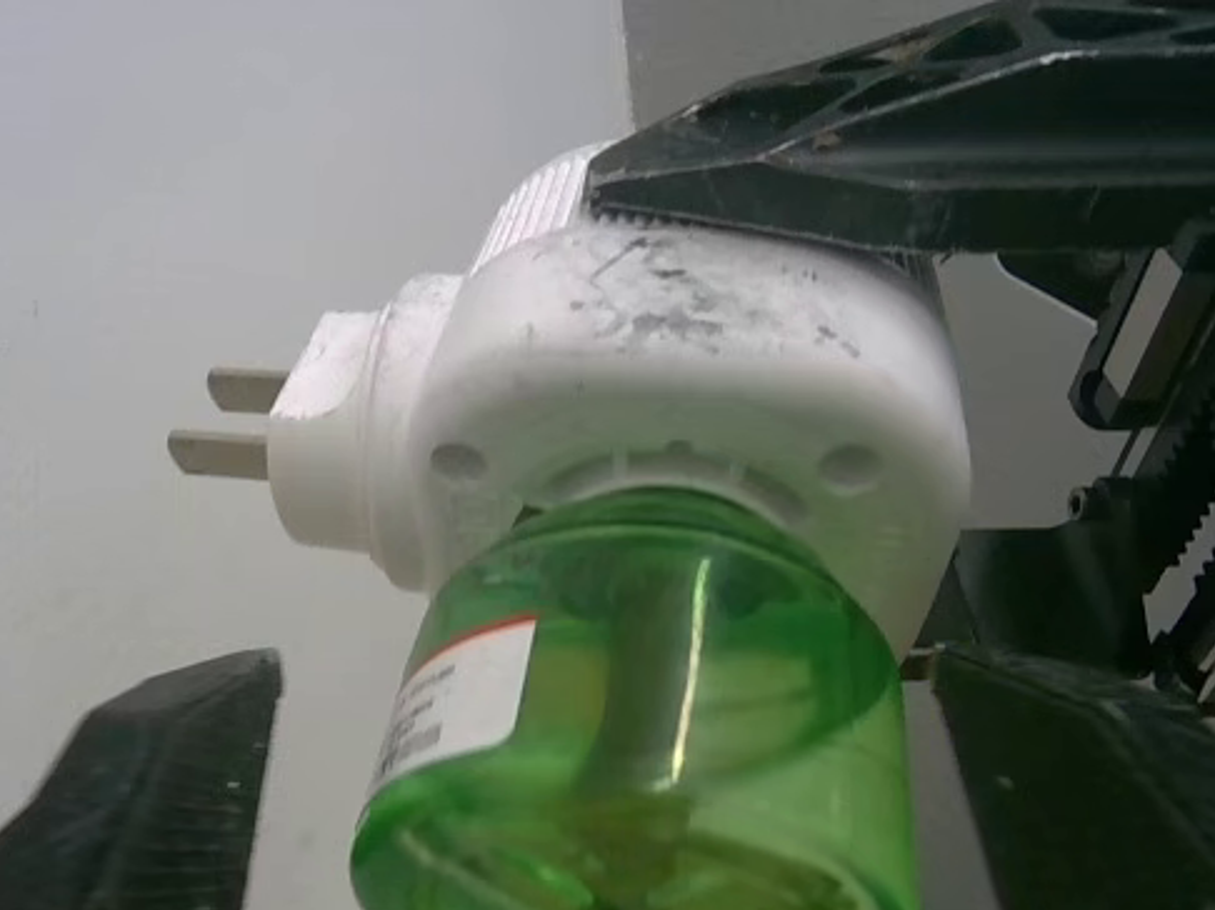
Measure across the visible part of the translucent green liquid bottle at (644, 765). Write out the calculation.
True size ≈ 4.3 cm
Edges: (381, 765), (903, 765)
Apparent size = 903 − 381 = 522 px
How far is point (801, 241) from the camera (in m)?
0.09
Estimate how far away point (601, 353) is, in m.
0.08
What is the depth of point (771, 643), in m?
0.08
